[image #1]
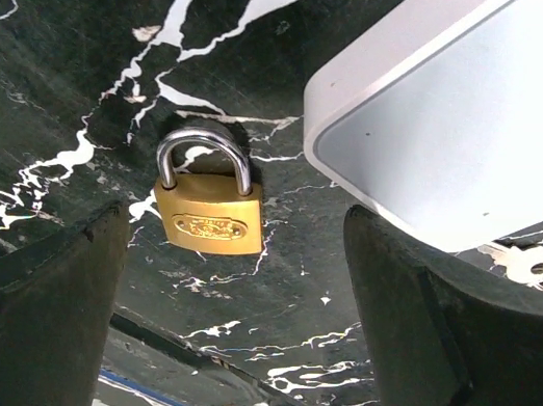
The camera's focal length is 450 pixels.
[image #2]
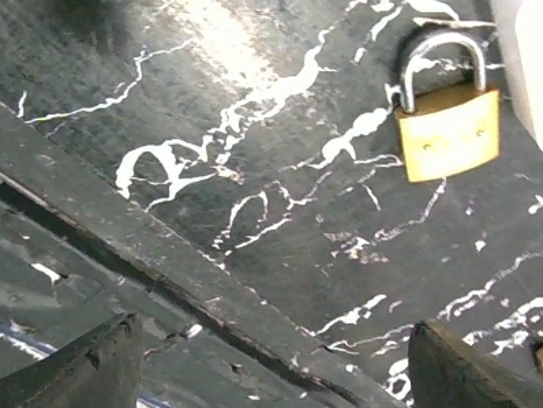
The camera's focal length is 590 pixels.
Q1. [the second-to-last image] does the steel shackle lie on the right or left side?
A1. left

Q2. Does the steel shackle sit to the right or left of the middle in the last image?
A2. right

